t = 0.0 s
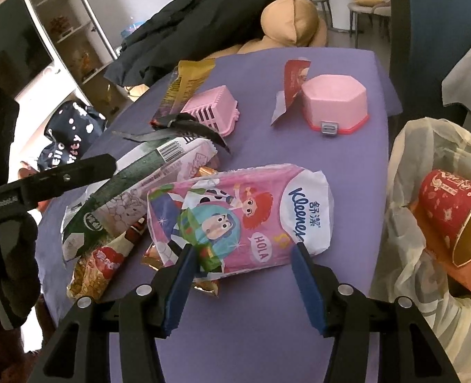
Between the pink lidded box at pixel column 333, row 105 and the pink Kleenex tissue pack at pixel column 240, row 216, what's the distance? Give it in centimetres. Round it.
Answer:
12
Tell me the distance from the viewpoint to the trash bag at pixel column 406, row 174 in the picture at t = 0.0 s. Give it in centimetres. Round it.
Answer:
16
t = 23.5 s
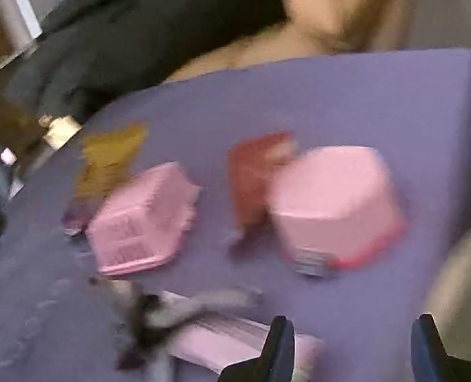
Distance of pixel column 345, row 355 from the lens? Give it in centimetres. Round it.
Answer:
17
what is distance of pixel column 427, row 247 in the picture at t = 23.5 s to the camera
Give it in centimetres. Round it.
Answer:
19
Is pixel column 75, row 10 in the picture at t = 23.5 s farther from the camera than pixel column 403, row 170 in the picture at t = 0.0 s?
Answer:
Yes
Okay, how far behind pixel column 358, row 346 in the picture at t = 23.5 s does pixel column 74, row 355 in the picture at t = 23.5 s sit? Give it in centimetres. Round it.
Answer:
7
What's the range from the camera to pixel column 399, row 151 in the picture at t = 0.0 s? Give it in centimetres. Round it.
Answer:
15
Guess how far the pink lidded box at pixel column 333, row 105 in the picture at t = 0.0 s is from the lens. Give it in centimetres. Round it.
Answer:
16
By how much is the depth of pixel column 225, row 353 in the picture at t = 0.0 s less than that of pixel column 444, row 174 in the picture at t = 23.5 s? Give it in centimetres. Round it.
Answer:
13
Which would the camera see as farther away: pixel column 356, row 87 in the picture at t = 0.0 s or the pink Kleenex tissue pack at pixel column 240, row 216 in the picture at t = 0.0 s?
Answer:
pixel column 356, row 87 in the picture at t = 0.0 s
